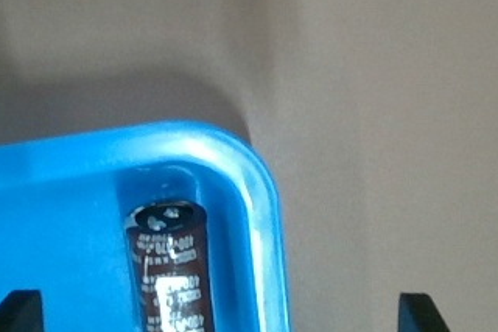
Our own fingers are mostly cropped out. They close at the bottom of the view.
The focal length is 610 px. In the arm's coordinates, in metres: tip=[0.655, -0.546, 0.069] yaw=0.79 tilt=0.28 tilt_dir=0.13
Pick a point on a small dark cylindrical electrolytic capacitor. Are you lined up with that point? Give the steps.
Small dark cylindrical electrolytic capacitor: pixel (165, 231)
Going straight down, the gripper lands at: (199, 246)
Gap right in the image ≈ -0.011 m
Gap up in the image ≈ 0.006 m
Image right, in the arm's axes = (cos(yaw), sin(yaw)) = (cos(0.79), sin(0.79)) = (0.704, 0.710)
Image up, in the arm's axes = (-sin(yaw), cos(yaw)) = (-0.710, 0.704)
Move = gap right × image right + gap up × image up = -0.011 × (0.704, 0.710) + 0.006 × (-0.710, 0.704) = (-0.012, -0.004) m
New position = tip + move = (0.655, -0.546) + (-0.012, -0.004) = (0.643, -0.550) m
Length of the move = √((-0.012)² + (-0.004)²) = 0.013 m
Lined up (within 0.02 m)? 0.013 < 0.02, so yes
